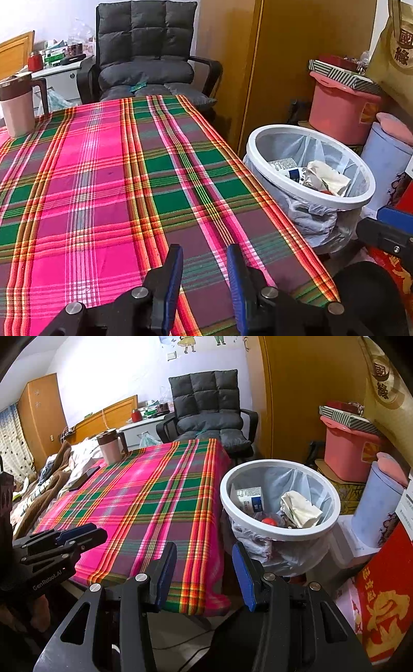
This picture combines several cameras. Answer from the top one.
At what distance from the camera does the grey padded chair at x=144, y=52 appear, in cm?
85.6 cm
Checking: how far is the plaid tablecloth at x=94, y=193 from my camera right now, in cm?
24.3 cm
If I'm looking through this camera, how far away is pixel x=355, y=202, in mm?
257 mm
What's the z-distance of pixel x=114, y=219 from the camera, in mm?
213 mm
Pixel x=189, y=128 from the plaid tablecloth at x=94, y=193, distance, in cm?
21.4 cm
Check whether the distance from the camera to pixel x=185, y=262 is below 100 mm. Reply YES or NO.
NO
